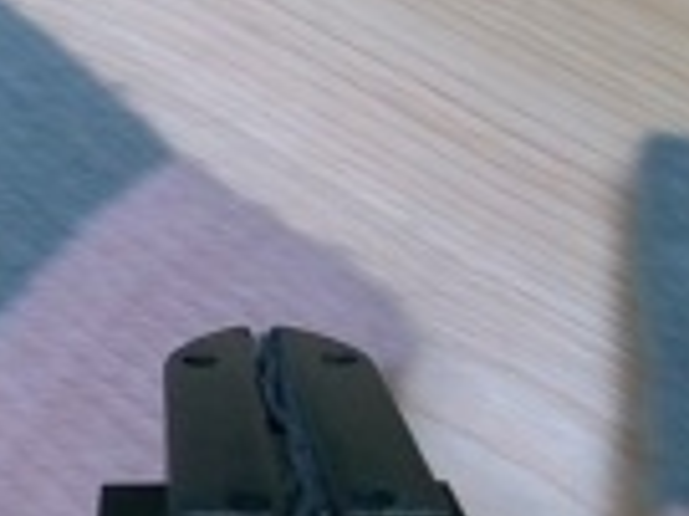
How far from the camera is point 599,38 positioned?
0.21 m

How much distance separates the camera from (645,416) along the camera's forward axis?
0.18 metres

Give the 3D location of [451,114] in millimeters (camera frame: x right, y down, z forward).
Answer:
(18, -25, 204)

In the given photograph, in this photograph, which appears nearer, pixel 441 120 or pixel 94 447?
pixel 94 447

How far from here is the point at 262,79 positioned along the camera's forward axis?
20.5 centimetres

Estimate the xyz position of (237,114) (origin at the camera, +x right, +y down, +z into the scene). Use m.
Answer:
(-0.020, -0.025, 0.201)

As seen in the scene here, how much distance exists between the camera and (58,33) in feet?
0.69

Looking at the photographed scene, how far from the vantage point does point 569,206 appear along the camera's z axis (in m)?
0.20

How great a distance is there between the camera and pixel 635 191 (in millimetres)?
197

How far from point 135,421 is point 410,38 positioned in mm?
95

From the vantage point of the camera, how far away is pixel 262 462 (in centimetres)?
8.2

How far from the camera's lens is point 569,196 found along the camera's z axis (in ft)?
0.65

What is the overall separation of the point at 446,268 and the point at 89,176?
0.06m

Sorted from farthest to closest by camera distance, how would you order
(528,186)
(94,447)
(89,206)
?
(528,186), (89,206), (94,447)

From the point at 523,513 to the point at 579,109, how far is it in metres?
0.07

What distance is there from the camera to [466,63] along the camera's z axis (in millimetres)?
209

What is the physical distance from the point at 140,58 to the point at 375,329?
7.5cm

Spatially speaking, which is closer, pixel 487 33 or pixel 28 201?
pixel 28 201

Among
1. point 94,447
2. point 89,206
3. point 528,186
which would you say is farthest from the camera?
point 528,186

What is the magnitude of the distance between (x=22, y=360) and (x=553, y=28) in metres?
0.12

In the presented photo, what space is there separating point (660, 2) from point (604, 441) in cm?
8.7

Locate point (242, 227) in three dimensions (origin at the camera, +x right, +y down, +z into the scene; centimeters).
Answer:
(-1.6, -0.5, 17.2)

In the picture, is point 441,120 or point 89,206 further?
point 441,120
